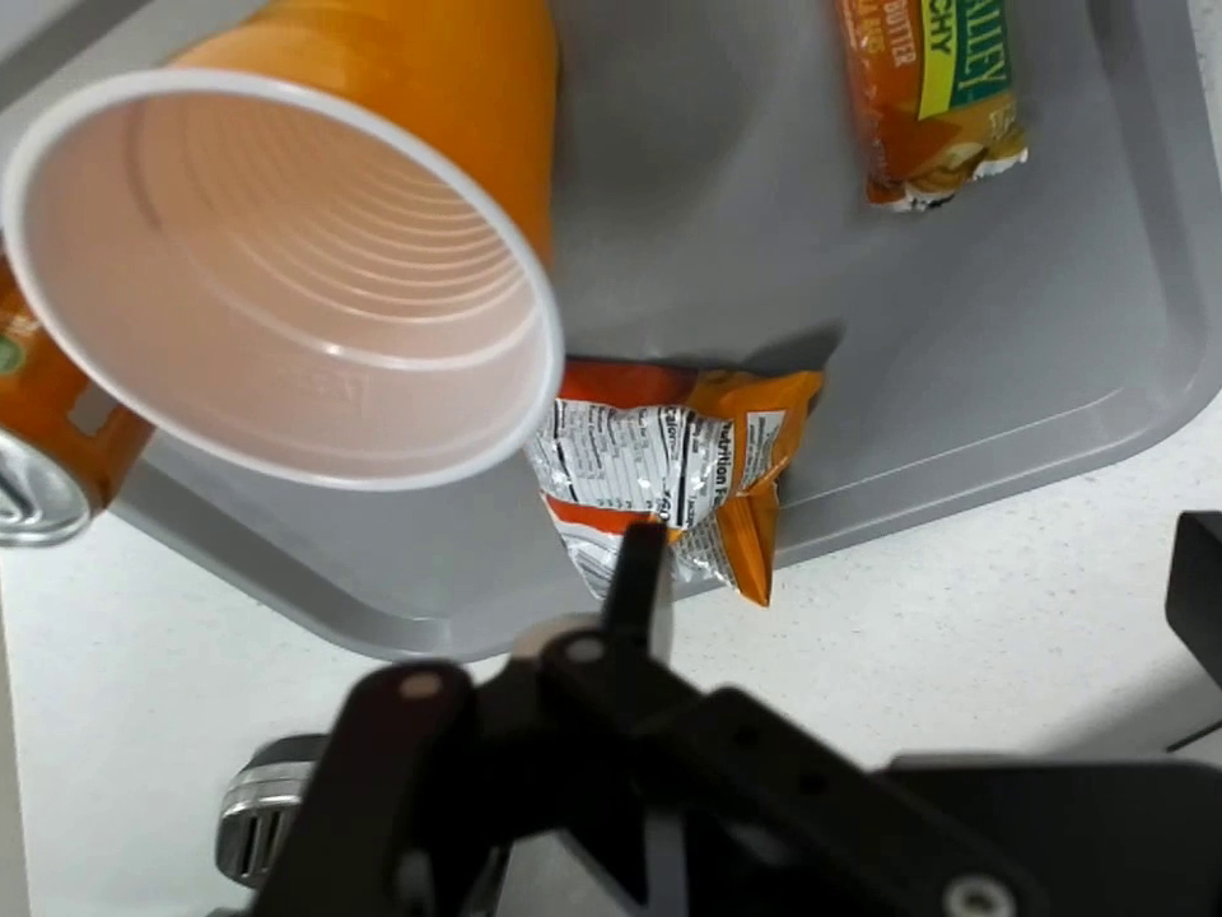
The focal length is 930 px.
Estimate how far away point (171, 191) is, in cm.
18.6
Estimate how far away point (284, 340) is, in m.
0.208
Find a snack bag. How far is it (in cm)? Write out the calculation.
Pixel: (667, 443)
Endpoints: (536, 476), (776, 489)
Span in the image = √((776 - 536)² + (489 - 476)²) = 240 px
Physical span ≈ 8.7 cm
Depth = focal length × physical span / span in the image = 930 × 8.7 / 240 = 33.7 cm
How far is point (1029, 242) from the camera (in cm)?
29.7
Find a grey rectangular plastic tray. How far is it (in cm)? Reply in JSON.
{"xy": [1018, 320], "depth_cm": 32.1}
